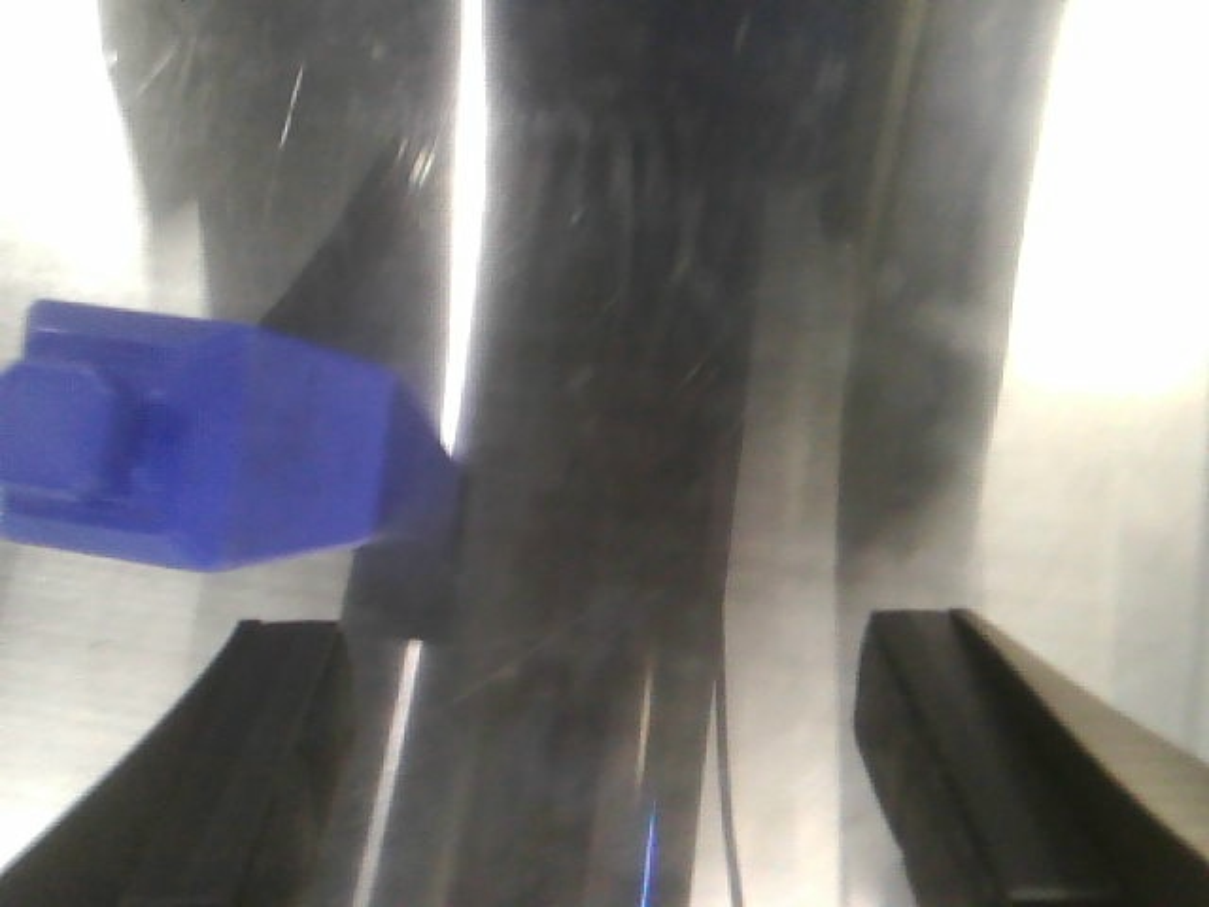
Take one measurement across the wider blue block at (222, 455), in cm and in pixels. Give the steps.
Real span: about 4.2 cm
Endpoints: (208, 570), (238, 326)
Apparent span = sqrt((238 - 208)^2 + (570 - 326)^2) = 246 px
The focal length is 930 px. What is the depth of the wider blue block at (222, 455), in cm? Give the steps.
Distance = focal length * real span / apparent span = 930 * 4.2 / 246 = 15.9 cm
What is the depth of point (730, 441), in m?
0.214
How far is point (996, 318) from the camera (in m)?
0.207
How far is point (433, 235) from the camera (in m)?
0.228
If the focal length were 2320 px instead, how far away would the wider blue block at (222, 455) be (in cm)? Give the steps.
Distance = focal length * real span / apparent span = 2320 * 4.2 / 246 = 39.6 cm
